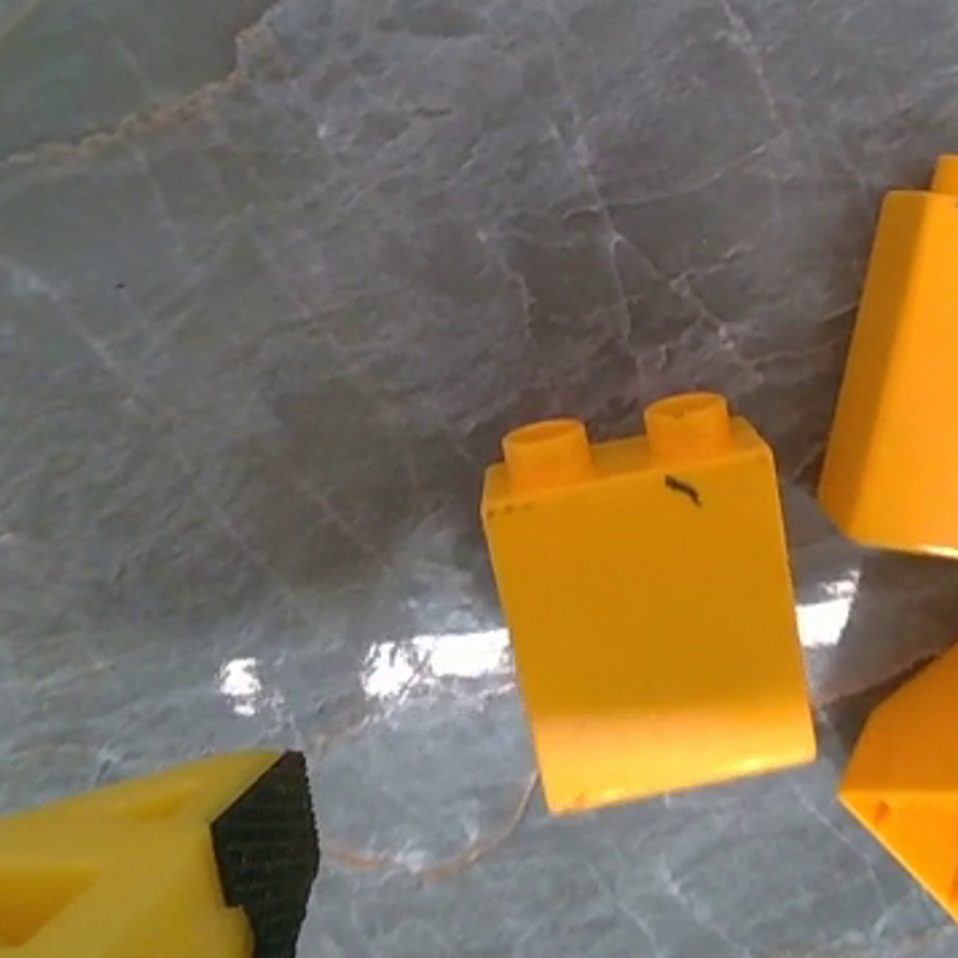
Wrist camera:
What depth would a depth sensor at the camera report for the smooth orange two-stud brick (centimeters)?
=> 11.5cm
